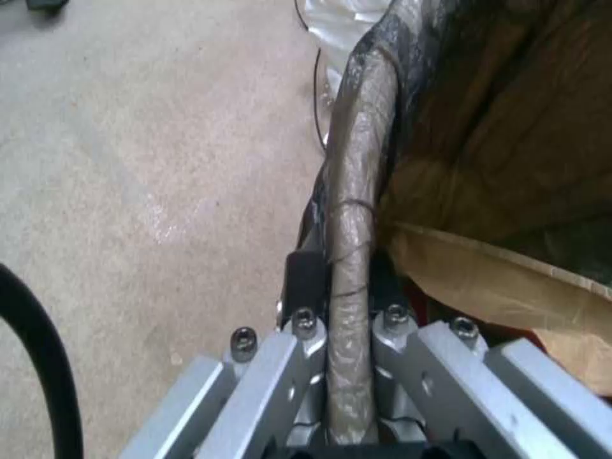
**Question:** Which of pixel (303, 81) or pixel (236, 317) is the shorter distance from the camera?
**Answer:** Pixel (236, 317)

**Question:** Give the depth of pixel (184, 139) relative to the camera.
**Answer:** 71.7cm

**Question:** Not the pixel distance, the real one: how far is pixel (268, 387) from pixel (211, 85)?
**Answer:** 82.7cm

**Question:** Can you tell how far pixel (184, 30) is from the camera?
**Answer:** 94.0cm

**Question:** What distance separates pixel (211, 85) from the camera?
**Answer:** 80.8cm

**Question:** How far apart, point to point, are pixel (184, 139) and pixel (184, 30)?
**Answer:** 38.2cm

**Question:** how far pixel (236, 317) from pixel (175, 120)
**Answer:** 43.6cm

